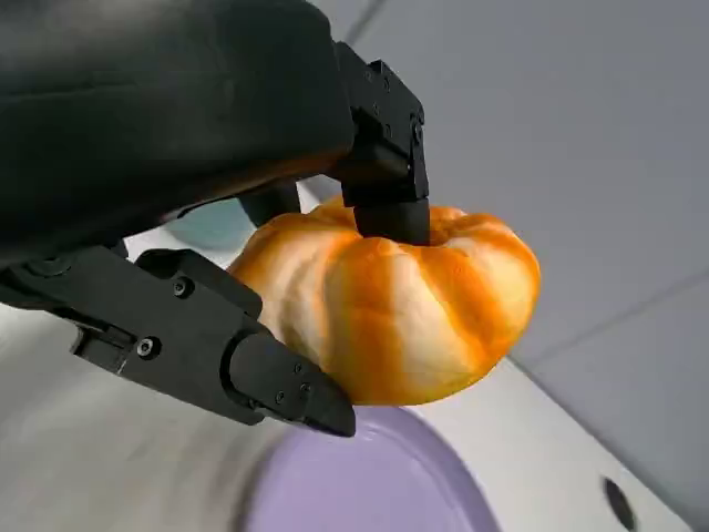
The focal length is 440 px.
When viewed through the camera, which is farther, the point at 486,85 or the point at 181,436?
the point at 486,85

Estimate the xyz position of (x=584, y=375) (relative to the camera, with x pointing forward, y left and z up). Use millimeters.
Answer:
(486, -251, -121)

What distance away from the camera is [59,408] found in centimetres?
19.3

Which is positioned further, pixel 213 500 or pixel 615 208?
pixel 615 208

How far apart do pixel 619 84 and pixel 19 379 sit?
44.3 centimetres

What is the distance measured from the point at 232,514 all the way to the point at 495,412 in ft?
0.917

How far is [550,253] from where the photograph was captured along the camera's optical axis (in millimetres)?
435

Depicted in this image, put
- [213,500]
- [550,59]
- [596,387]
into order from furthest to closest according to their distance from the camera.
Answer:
[596,387] → [550,59] → [213,500]

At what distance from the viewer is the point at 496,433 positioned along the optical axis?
0.395 m

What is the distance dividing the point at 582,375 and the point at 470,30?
1.242ft

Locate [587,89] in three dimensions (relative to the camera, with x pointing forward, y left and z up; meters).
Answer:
(0.359, -0.189, 0.149)

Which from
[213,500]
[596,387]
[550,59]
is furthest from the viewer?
[596,387]

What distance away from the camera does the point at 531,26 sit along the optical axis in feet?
1.150

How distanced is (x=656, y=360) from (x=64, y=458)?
1.681 ft

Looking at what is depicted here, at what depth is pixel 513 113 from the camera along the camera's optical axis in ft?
1.265

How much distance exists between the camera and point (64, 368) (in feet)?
0.670

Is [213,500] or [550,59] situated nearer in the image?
[213,500]

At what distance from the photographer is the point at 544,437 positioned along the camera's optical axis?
0.442 m

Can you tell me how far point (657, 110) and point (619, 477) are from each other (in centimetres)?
39.9

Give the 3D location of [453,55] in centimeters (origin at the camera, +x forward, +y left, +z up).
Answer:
(37.8, -8.1, 18.5)

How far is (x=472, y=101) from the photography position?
391mm

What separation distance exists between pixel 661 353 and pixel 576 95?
280mm

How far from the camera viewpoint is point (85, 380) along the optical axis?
0.207 m
